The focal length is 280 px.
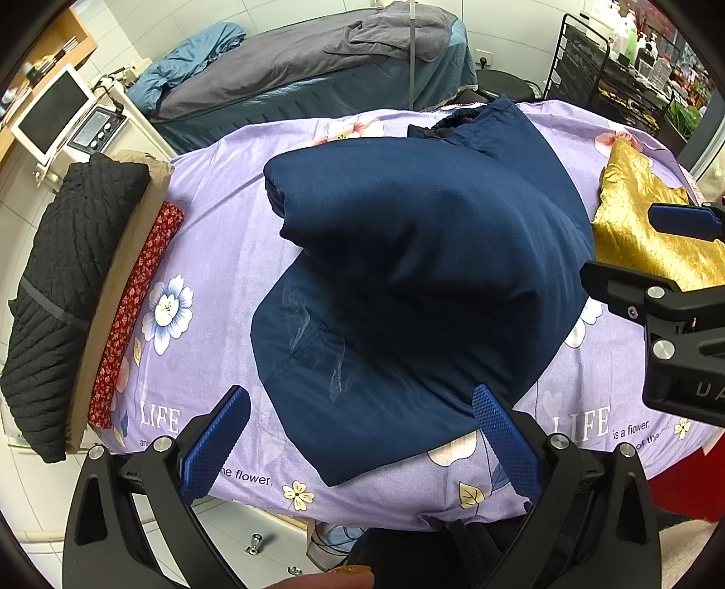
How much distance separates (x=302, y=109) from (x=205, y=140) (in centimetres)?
64.3

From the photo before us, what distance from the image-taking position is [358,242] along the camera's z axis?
0.421 ft

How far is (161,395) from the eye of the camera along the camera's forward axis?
35.5cm

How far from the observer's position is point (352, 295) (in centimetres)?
25.4

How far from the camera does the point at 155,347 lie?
386 mm

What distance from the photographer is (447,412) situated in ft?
0.813

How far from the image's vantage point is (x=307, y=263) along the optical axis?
28.4cm

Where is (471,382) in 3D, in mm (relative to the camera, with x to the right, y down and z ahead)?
(98, 69, 233)

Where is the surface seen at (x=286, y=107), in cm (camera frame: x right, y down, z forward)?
(-30.7, -79.3, 87.7)

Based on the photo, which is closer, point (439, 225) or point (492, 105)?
point (439, 225)

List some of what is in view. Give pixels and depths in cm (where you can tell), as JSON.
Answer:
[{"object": "black wire rack", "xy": [603, 77]}, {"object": "purple flowered sheet", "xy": [218, 236], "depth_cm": 43.5}, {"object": "white monitor", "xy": [50, 113]}, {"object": "grey blanket", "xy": [290, 59]}, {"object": "black quilted garment", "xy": [68, 281]}, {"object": "folded navy garment", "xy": [408, 254], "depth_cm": 13.4}]

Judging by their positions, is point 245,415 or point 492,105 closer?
point 245,415

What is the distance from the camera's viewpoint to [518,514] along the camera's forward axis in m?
0.231

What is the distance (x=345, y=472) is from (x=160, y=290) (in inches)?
17.72

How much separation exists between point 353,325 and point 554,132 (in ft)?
1.845

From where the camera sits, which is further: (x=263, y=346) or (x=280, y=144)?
(x=280, y=144)

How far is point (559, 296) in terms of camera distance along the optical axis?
162 mm

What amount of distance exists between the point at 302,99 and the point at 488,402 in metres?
1.136
